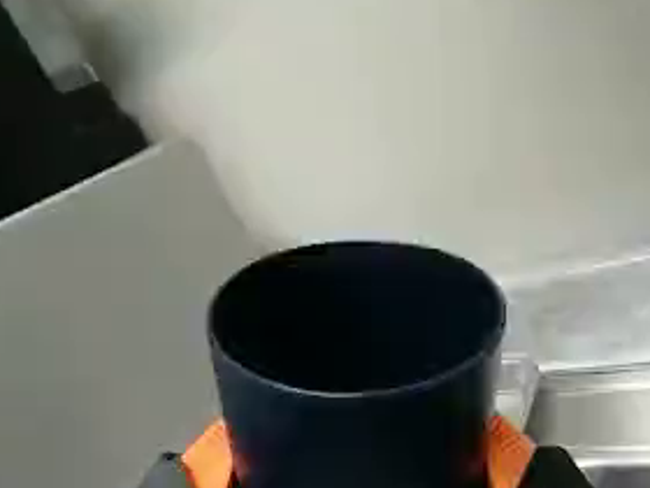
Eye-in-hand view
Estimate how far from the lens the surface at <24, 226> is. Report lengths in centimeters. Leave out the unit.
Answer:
38.7
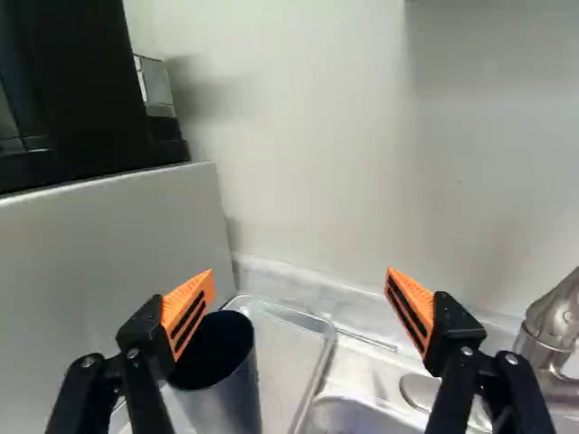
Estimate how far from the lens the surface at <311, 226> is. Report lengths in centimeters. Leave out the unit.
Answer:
42.4
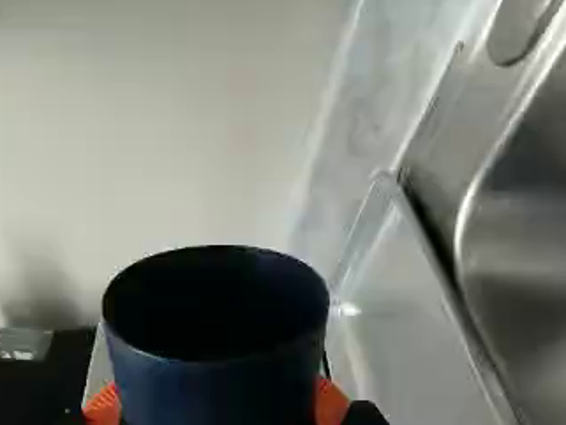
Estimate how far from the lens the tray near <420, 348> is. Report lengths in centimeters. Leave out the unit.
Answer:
39.5
